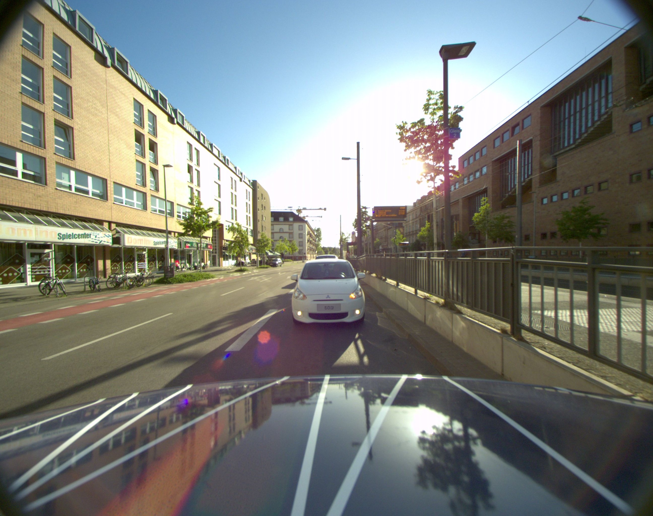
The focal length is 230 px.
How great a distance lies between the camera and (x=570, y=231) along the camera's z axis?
21.6 meters

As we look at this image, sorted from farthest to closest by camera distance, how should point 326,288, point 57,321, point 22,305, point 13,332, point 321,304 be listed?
point 22,305 > point 57,321 > point 13,332 > point 326,288 > point 321,304

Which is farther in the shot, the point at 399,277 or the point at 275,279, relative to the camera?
the point at 275,279

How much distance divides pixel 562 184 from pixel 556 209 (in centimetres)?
280

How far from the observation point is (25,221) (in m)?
13.8

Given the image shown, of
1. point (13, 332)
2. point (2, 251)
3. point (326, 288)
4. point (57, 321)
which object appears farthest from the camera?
point (2, 251)

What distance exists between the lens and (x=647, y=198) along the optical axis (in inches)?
759

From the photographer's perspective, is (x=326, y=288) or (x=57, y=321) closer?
(x=326, y=288)

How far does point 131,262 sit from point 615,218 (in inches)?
1787

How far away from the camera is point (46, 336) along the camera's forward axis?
547 cm

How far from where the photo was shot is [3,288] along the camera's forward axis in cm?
1292

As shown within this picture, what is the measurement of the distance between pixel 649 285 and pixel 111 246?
30.3 meters

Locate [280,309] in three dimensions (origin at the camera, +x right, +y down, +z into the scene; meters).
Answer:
(-1.55, 1.58, 7.53)

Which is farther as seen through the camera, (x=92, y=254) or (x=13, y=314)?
(x=92, y=254)

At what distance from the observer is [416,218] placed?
232 ft

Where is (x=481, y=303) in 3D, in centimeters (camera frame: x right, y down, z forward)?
(201, 56, 299)

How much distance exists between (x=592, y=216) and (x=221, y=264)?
150ft

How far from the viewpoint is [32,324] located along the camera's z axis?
669cm

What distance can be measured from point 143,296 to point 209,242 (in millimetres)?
23277

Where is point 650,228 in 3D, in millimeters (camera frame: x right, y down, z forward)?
(29724, -2988, 21119)

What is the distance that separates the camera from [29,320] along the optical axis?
23.7 feet

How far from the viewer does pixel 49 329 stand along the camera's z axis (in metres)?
6.12

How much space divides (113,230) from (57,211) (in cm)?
408
